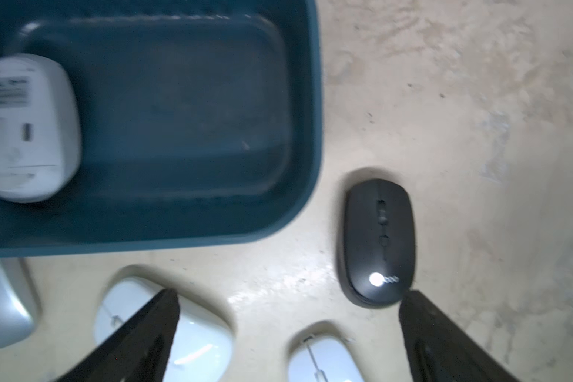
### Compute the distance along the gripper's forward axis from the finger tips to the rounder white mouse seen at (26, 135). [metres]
0.084m.

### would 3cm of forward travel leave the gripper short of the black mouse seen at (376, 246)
Yes.

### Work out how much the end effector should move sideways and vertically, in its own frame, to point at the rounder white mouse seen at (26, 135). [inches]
6.6in to the left and 1.2in up.

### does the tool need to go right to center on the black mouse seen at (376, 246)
Yes.

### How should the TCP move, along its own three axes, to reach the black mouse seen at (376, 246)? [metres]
0.062m to the right, 0.049m down and 0.076m forward.

